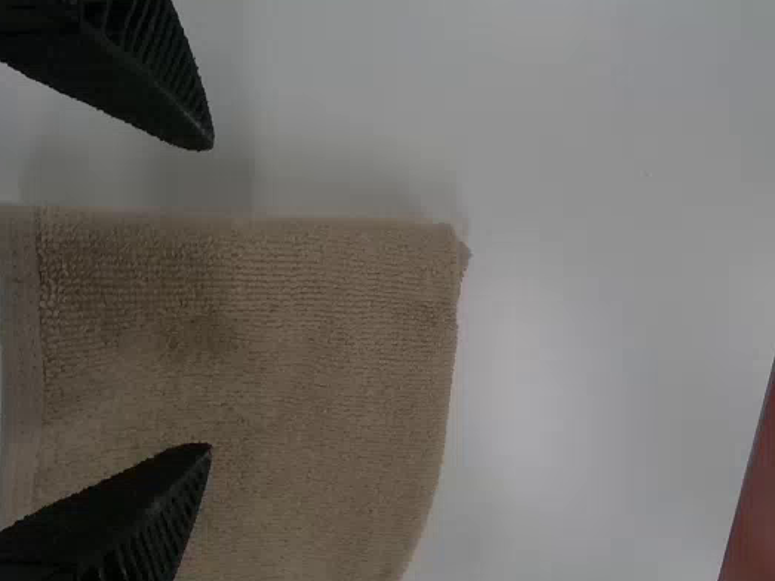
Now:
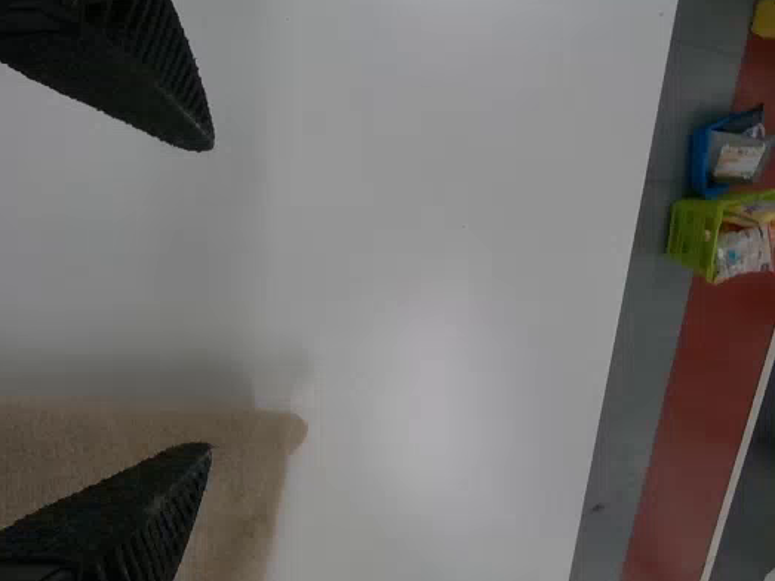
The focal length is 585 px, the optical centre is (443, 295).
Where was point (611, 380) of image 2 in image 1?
hidden
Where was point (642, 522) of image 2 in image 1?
[745, 510]
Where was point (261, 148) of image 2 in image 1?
[454, 85]
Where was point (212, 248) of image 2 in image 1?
[402, 196]
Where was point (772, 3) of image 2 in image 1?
out of view
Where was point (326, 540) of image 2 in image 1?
[494, 516]
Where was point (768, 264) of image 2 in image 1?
out of view
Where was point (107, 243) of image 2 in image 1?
[302, 191]
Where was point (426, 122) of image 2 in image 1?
[619, 54]
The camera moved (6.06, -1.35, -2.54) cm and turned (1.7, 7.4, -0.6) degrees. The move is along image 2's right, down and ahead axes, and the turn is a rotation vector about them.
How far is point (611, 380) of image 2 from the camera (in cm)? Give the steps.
Match in image 1: hidden, so can't triangulate
Depth by eye ≈ 205.8 cm
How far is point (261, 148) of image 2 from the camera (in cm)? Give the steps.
Match in image 1: (454, 85)
Lens distortion: small
With the camera's turn undone = (454, 85) rotated by (-1.7, -7.4, 0.6) degrees = (381, 103)
Disparity in x = 381 - 261 = 120 px
Pixels from centre = 381 - 443 = -62 px
Depth = (focal length * move right - pixels from centre * move ahead) / disparity = (585 * 6.06 - (-62) * (-2.54)) / 120 = (3545.1 - 157.48) / 120 = 3387.62 / 120 = 28.2 cm
